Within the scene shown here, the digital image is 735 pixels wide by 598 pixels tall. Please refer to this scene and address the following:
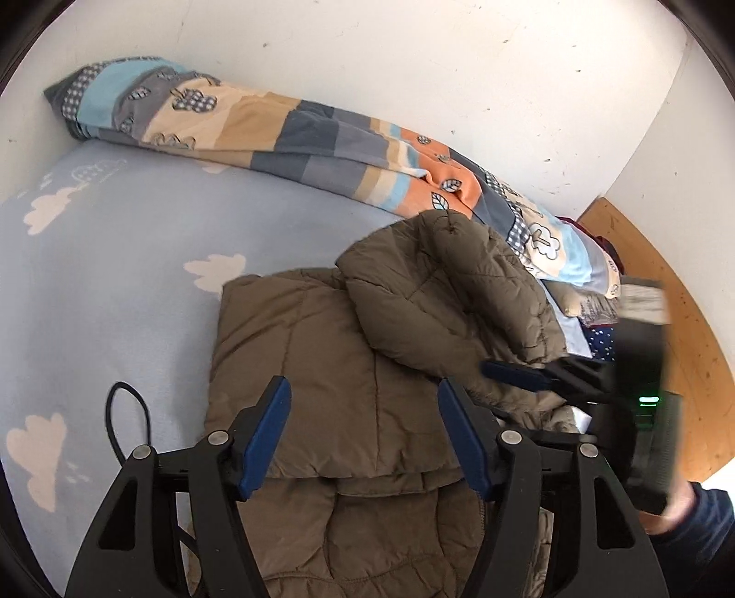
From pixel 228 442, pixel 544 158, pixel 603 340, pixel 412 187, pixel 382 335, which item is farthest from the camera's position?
pixel 544 158

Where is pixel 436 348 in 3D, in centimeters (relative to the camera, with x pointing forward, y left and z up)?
(22.1, -5.7, -3.2)

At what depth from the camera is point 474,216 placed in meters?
0.589

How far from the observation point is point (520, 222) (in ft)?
2.000

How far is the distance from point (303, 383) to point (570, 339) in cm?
73.2

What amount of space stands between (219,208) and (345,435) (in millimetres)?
377

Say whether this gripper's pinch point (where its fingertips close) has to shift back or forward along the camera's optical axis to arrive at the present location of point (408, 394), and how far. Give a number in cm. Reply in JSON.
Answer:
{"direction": "forward", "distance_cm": 7.9}

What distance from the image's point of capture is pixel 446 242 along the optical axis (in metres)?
0.251

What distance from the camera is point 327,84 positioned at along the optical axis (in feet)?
2.293

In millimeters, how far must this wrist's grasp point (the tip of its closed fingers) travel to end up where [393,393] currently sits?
85

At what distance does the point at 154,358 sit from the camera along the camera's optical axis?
8.22 inches

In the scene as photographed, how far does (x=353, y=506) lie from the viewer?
173 millimetres

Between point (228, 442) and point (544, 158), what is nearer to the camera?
point (228, 442)

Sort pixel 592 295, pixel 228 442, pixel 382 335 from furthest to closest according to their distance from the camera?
pixel 592 295 > pixel 382 335 > pixel 228 442

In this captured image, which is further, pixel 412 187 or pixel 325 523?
pixel 412 187

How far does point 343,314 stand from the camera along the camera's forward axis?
0.821 ft

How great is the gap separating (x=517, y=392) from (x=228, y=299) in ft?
0.871

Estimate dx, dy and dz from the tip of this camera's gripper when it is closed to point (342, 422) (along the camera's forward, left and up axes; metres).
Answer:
(0.053, 0.015, -0.043)

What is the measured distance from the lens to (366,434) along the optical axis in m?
0.183

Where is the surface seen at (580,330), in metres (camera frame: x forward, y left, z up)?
(0.694, -0.668, -0.066)

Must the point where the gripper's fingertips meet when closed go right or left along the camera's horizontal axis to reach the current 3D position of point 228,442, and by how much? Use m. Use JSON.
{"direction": "left", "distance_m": 0.038}

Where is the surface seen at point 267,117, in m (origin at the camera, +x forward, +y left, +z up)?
(0.430, 0.187, 0.364)

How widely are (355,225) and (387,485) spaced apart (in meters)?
0.423

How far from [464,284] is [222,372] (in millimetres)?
214

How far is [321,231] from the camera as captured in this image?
0.444 metres

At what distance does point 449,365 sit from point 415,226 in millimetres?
154

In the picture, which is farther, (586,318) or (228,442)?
(586,318)
